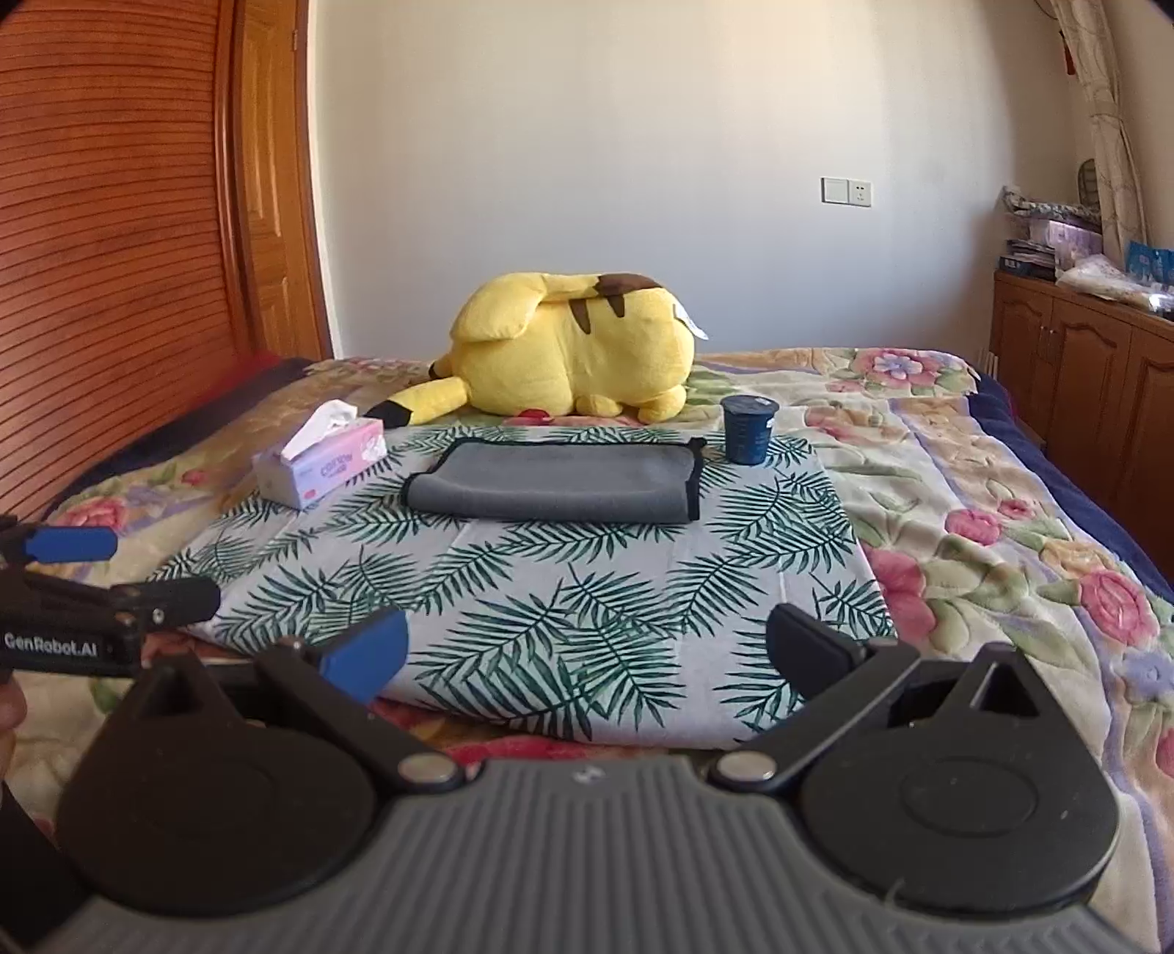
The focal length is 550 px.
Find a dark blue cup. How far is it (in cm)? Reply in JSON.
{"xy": [748, 412], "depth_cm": 56.2}
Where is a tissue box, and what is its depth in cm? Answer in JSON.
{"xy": [299, 481], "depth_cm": 51.7}
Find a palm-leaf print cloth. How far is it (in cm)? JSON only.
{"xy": [572, 630], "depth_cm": 35.7}
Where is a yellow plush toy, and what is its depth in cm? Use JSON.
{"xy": [593, 346], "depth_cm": 77.0}
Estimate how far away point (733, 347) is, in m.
1.70
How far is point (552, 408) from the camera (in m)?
0.79
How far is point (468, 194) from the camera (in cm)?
162.6
